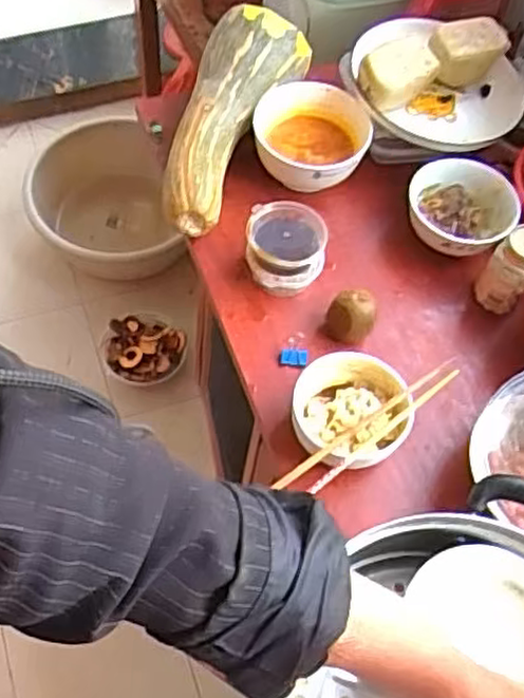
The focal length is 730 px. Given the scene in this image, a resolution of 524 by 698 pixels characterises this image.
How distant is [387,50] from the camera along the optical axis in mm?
783

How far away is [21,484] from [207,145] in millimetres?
609

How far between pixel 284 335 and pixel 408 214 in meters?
0.196

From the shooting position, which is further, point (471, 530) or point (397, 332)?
point (397, 332)

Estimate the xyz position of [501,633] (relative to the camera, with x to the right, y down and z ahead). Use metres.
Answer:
(0.182, 0.217, 0.554)

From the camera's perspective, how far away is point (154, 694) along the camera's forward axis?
3.684 ft

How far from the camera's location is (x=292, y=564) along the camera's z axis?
322mm

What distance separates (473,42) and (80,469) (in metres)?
0.747

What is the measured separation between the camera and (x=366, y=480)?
66.4 centimetres

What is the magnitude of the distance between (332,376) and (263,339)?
90mm

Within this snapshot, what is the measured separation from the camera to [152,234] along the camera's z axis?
1656 mm

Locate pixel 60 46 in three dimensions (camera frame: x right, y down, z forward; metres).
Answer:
(-0.489, -0.729, 1.808)

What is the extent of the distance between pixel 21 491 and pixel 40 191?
1568mm

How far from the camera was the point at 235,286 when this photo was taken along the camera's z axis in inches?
30.40

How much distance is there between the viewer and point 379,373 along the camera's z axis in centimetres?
67.8

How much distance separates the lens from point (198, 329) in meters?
1.452

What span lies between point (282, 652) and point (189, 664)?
0.899 metres

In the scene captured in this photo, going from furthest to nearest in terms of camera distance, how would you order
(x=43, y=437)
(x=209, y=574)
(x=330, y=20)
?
(x=330, y=20) → (x=209, y=574) → (x=43, y=437)

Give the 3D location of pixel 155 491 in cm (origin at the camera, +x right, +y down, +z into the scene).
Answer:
(-4.2, 5.7, 28.5)

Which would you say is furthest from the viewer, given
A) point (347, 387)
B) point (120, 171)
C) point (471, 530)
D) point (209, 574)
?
point (120, 171)

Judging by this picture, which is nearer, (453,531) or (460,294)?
(453,531)

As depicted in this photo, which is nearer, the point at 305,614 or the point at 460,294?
the point at 305,614

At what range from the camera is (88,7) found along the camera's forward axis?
2078 mm
